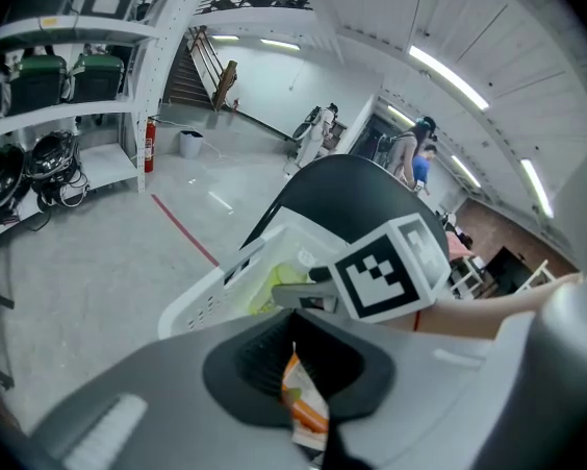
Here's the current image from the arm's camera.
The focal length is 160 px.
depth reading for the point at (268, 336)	76 millimetres
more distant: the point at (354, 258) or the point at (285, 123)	The point at (285, 123)
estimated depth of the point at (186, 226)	881 millimetres
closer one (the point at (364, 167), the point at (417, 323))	The point at (417, 323)
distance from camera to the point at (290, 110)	3429 millimetres
